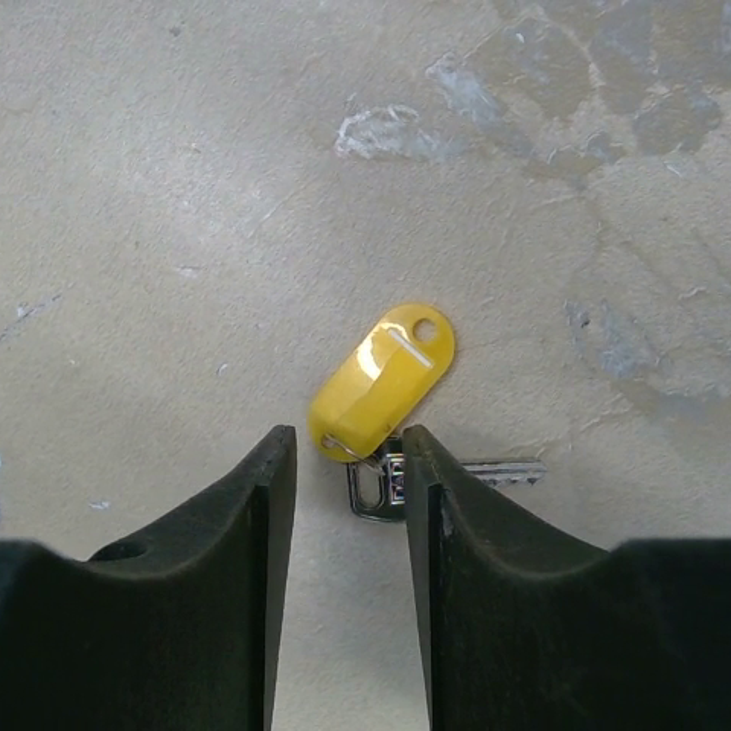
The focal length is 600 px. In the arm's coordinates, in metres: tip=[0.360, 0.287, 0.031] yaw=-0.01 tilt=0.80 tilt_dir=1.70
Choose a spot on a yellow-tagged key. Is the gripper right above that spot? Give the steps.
Yellow-tagged key: at (405, 354)
Going straight down, the gripper lands at: (355, 427)
Offset right in the picture ≈ 0.014 m
Offset up in the picture ≈ 0.020 m
Picture right, in the arm's axes = (cos(yaw), sin(yaw)) = (cos(-0.01), sin(-0.01)) = (1.000, -0.010)
Picture up, in the arm's axes = (-sin(yaw), cos(yaw)) = (0.010, 1.000)
Move = offset right · picture right + offset up · picture up = 0.014 · (1.000, -0.010) + 0.020 · (0.010, 1.000) = (0.014, 0.020) m
Target = tip + move = (0.360, 0.287) + (0.014, 0.020) = (0.374, 0.307) m
Length of the move = √(0.014² + 0.020²) = 0.024 m
Lined up (within 0.02 m)? 0.024 ≥ 0.02, so no
